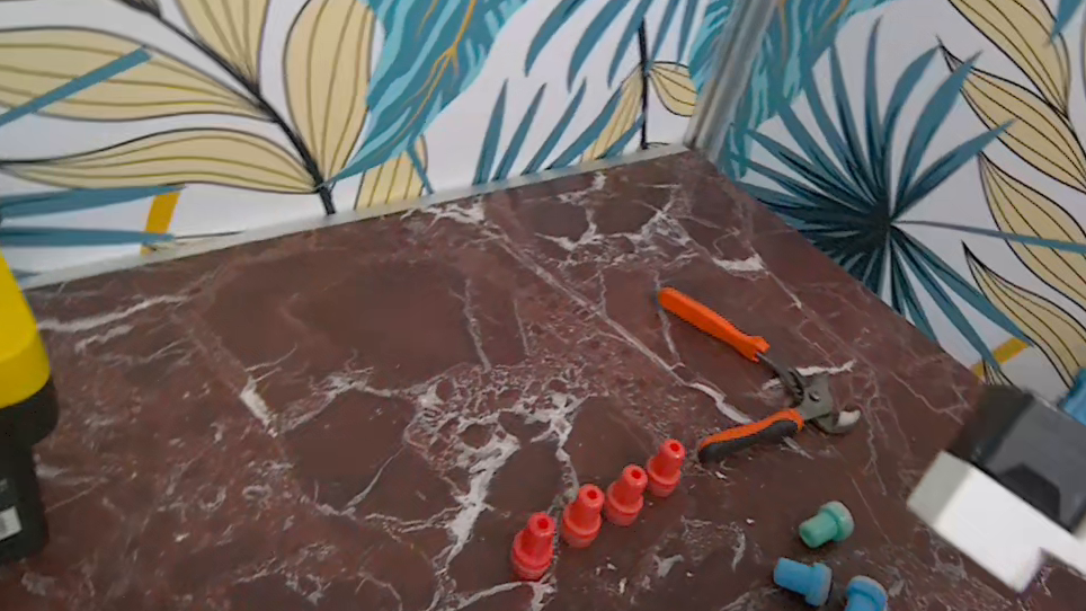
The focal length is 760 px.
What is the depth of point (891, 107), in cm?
85.0
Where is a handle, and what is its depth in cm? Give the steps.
Location: (678, 304)
Edge pixels: (658, 293), (764, 353)
Size in the image = √((764 - 658)² + (353 - 293)²) = 122 px
Actual size ≈ 11.0 cm
Distance = focal length × actual size / size in the image = 760 × 11.0 / 122 = 68.5 cm
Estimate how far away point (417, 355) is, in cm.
59.7
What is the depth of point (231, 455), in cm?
49.2
